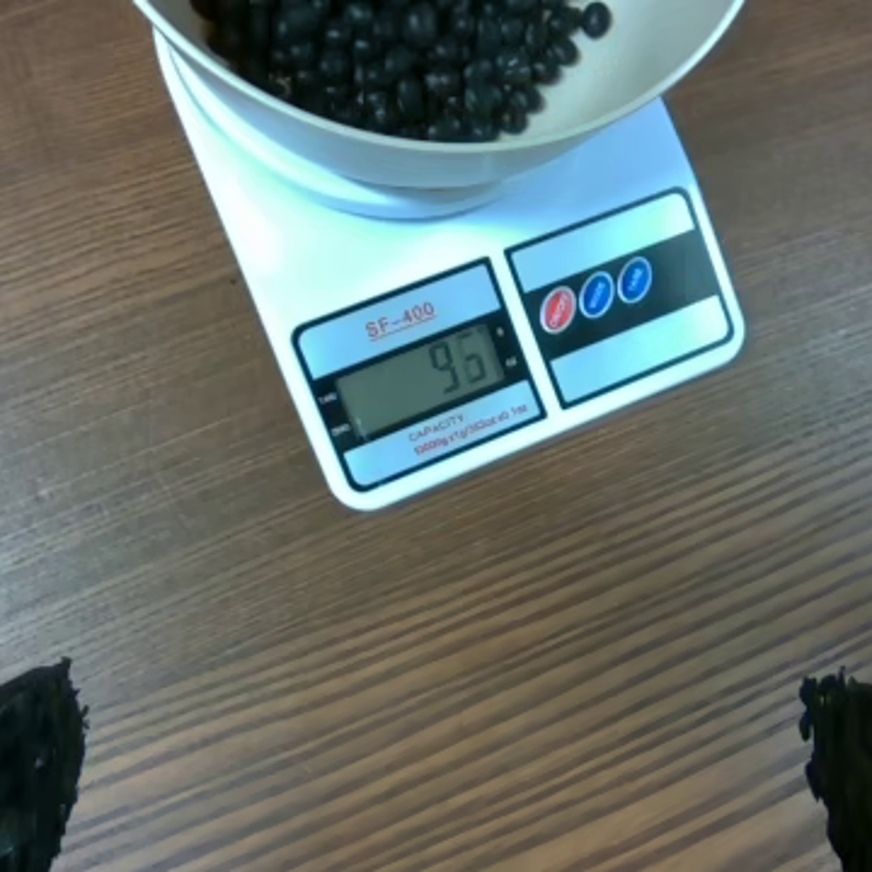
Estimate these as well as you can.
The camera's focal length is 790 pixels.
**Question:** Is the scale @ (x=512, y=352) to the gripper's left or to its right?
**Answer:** right

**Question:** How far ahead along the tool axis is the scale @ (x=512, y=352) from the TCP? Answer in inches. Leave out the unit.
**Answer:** 6.7

